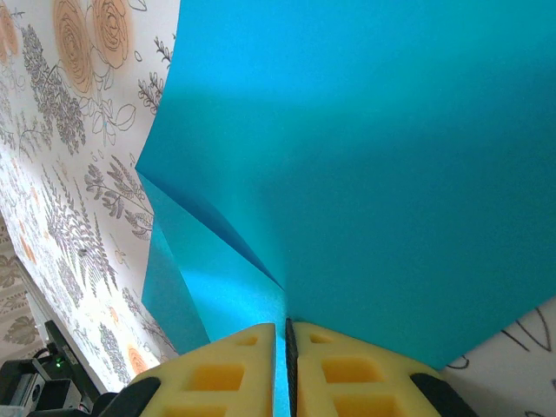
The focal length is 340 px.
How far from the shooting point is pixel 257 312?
0.101 meters

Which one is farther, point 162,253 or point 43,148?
point 43,148

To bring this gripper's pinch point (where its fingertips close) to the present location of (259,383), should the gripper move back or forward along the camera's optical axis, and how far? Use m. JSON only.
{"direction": "back", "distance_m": 0.033}

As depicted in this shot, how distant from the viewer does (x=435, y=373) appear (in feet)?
0.207

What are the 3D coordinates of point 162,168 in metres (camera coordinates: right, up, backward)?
(-0.041, 0.013, -0.116)

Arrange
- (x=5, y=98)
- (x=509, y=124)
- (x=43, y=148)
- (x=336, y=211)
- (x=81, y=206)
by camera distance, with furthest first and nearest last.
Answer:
(x=5, y=98), (x=43, y=148), (x=81, y=206), (x=336, y=211), (x=509, y=124)

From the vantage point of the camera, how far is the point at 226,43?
0.258 feet

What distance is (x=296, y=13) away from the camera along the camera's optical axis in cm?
6.4

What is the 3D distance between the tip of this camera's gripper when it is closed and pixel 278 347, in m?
0.006

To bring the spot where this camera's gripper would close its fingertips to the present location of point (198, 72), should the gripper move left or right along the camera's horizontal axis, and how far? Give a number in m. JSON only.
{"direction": "left", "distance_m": 0.023}

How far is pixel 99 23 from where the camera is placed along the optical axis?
121 millimetres

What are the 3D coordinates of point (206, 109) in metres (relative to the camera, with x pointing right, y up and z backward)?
(-0.020, 0.026, -0.091)

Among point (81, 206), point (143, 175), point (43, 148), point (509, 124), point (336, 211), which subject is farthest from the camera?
point (43, 148)

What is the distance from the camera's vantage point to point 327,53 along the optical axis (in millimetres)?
62

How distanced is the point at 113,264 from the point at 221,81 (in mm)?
153

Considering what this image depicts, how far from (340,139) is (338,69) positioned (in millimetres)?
13

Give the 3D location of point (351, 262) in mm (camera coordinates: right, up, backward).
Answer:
(15, -12, -72)

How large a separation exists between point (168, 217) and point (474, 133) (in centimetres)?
10.2

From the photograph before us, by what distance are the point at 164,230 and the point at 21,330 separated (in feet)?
2.518

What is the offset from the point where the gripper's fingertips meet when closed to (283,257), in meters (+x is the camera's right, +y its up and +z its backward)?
(0.000, 0.023, 0.007)

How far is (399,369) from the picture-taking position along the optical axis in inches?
2.52

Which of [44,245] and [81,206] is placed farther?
[44,245]

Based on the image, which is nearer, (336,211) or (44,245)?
(336,211)

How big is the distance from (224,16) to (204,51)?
11 millimetres

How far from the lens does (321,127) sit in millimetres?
68

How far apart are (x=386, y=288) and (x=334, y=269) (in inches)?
0.48

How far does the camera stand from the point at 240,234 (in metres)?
0.096
